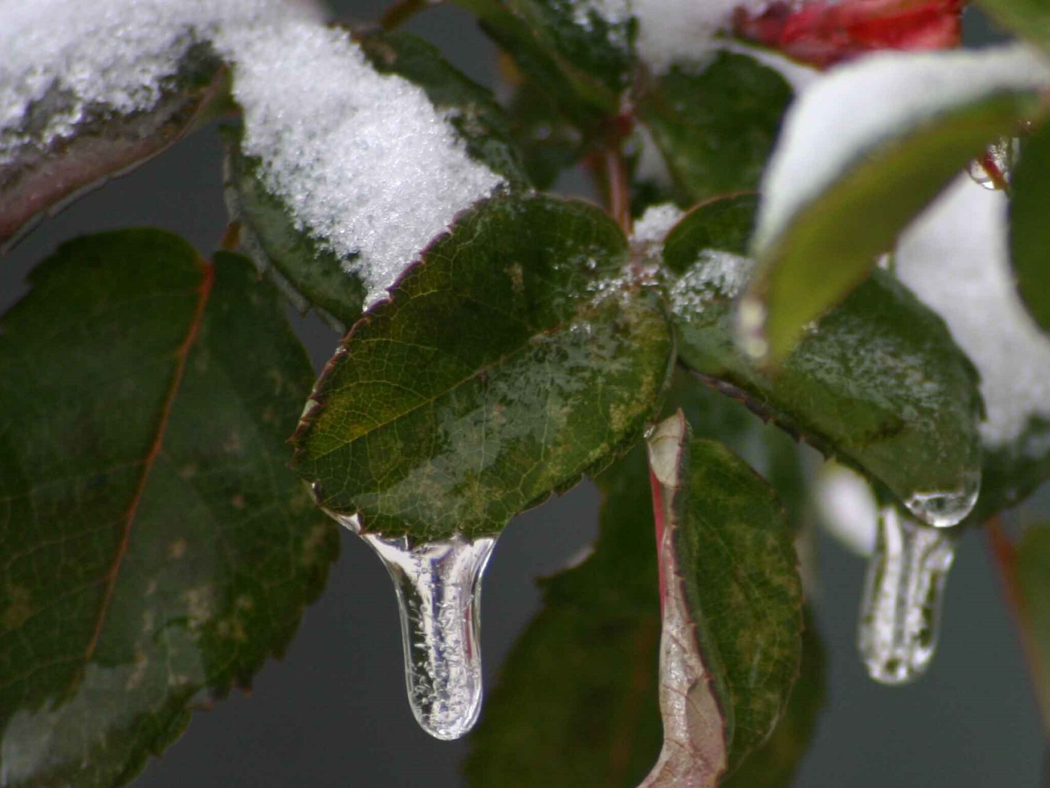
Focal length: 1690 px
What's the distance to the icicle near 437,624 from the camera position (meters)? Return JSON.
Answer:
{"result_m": 0.142}
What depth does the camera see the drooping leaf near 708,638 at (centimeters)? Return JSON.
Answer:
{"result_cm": 12.6}
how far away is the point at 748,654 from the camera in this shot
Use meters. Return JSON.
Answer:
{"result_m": 0.136}
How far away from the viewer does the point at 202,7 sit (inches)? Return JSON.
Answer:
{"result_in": 5.9}
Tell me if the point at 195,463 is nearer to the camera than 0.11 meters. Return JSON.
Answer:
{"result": false}
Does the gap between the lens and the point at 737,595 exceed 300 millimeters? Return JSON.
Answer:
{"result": false}
